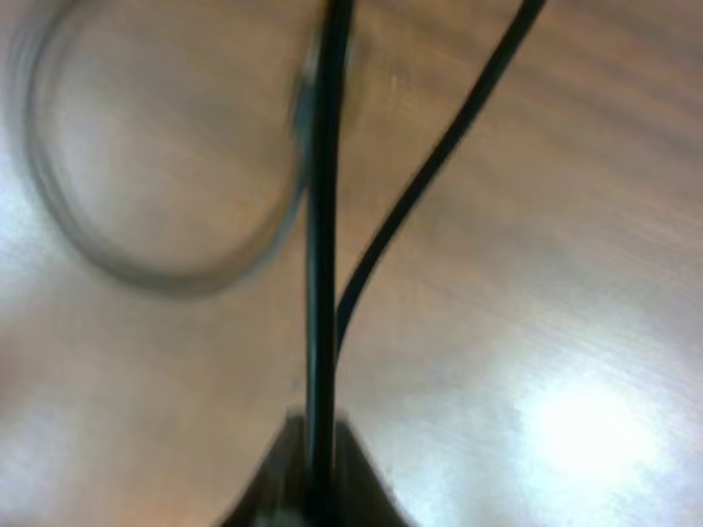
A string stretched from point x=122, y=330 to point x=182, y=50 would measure 115 millimetres.
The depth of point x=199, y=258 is 179 millimetres.
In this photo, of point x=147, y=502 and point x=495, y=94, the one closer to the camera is point x=495, y=94.
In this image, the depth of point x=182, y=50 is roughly 154 millimetres.
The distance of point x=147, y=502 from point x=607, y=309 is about 223 millimetres.
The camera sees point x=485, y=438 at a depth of 192 millimetres.
